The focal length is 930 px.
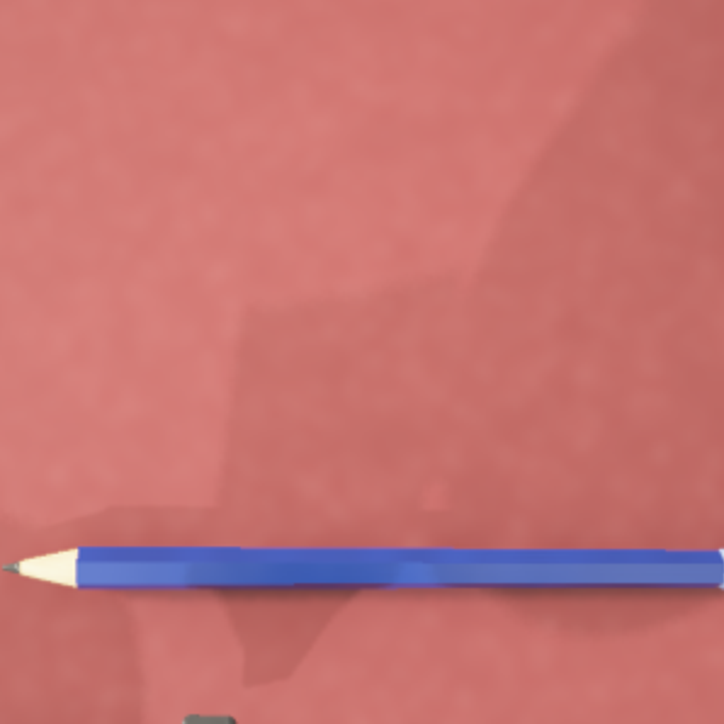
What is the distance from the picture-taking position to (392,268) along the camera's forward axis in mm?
154

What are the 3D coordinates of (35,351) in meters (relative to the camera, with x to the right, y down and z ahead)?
(-0.050, -0.001, 0.147)

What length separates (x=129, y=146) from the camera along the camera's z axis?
14.7cm

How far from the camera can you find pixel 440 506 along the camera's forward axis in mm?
157

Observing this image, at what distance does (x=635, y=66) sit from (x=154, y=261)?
0.276 ft

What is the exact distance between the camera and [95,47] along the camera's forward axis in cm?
14.6

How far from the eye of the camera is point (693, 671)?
0.165m

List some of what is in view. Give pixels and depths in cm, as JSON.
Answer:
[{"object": "pencil", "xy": [406, 567], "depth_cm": 15.0}]

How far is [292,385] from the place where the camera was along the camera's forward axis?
15.2 cm

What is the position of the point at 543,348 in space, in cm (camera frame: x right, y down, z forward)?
(3.1, -0.2, 15.8)

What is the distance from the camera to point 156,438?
15.0 cm

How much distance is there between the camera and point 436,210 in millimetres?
154
